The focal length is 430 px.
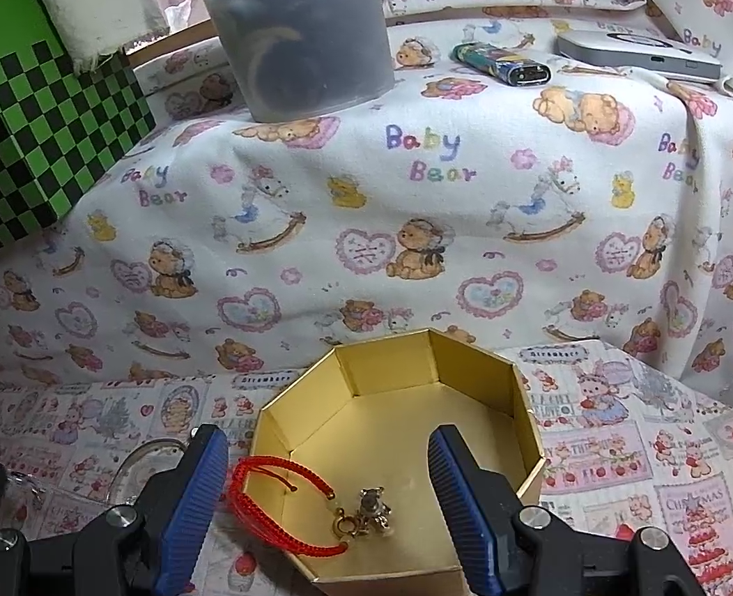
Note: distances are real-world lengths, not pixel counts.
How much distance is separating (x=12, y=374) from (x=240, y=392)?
247 millimetres

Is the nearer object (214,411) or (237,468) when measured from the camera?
(237,468)

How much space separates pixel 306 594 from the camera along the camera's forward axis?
15.0 cm

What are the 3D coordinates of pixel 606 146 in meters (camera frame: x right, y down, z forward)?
(0.107, -0.068, 0.160)

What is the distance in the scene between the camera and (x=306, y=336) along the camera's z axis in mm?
245

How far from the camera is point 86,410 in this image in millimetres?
258

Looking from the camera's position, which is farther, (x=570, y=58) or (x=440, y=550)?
(x=570, y=58)

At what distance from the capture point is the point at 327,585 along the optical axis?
0.120m

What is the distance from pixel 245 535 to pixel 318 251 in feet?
0.473

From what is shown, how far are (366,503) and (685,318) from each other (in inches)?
7.90

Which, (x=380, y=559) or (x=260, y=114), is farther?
(x=260, y=114)

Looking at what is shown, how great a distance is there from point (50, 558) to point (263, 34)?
19.6 centimetres

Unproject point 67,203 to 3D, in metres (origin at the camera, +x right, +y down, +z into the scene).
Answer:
(-0.152, -0.051, 0.177)

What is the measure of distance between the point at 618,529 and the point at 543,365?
4.09 inches

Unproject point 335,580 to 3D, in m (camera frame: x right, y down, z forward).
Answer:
(-0.008, 0.092, 0.118)

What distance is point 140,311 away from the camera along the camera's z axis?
0.236 meters

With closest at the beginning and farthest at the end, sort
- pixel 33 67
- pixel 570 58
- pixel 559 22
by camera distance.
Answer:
pixel 33 67, pixel 570 58, pixel 559 22

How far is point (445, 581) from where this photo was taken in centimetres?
11.9

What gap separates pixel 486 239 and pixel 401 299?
5.6cm

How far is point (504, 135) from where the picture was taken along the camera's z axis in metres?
0.161

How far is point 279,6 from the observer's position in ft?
0.484

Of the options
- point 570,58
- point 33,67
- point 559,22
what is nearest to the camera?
point 33,67

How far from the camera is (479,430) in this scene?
0.197m
